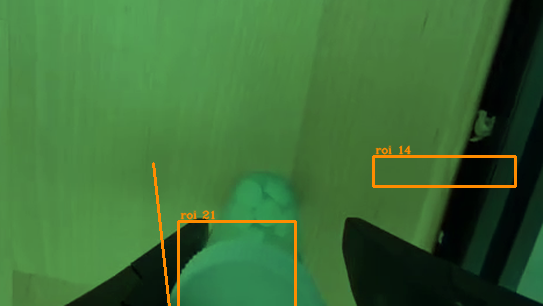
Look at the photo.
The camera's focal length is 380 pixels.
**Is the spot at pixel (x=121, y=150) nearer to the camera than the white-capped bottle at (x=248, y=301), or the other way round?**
The white-capped bottle at (x=248, y=301)

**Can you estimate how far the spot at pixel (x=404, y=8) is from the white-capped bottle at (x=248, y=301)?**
0.092 metres

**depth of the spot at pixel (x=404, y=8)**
0.112 metres

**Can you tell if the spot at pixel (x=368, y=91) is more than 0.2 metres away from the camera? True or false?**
False

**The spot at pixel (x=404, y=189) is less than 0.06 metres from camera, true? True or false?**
False

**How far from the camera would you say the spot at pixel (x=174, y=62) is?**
0.115 metres

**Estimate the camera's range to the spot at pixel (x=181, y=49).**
0.114 metres

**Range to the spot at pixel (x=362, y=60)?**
0.115 metres

